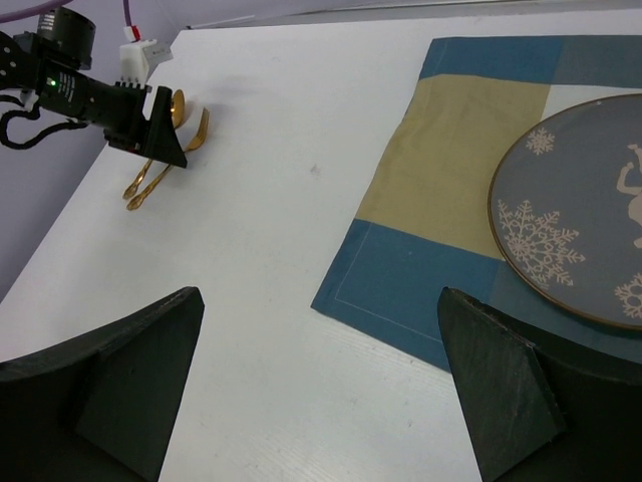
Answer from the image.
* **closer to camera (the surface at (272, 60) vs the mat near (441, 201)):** the mat near (441, 201)
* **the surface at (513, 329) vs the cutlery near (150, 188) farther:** the cutlery near (150, 188)
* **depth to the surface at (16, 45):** 401 mm
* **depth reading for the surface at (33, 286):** 647 mm
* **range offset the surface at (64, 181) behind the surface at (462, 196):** 341 mm
